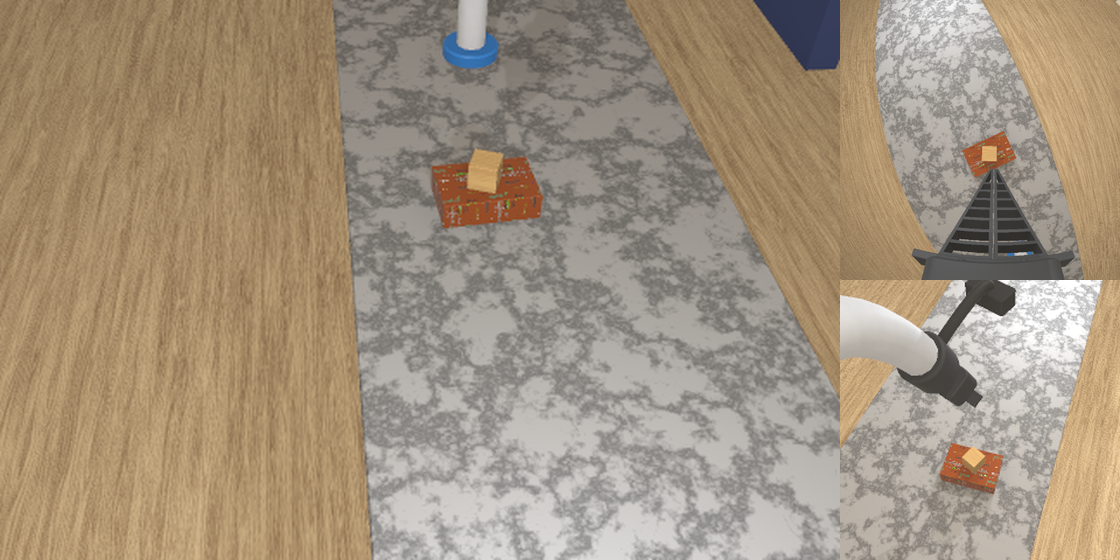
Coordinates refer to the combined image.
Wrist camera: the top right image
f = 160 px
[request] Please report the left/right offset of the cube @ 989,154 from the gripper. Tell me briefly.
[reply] Around 0.015 m to the left.
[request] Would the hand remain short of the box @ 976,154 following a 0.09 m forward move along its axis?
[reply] yes
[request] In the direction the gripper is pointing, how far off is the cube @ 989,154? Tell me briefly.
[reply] 0.202 m more.
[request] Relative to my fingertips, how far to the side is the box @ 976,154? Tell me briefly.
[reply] For the box @ 976,154: 0.053 m to the left.
